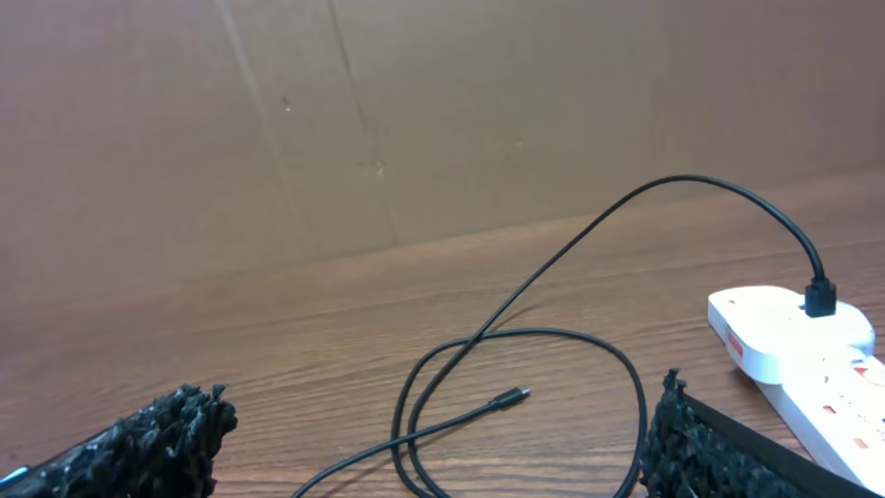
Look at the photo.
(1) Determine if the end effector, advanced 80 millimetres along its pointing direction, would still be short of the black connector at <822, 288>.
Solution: yes
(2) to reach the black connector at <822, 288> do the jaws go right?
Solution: yes
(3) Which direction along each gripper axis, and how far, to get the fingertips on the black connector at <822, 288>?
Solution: right: 221 millimetres, then down: 57 millimetres, then forward: 154 millimetres
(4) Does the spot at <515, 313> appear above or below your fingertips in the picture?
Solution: above
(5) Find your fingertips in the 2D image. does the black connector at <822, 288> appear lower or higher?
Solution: higher
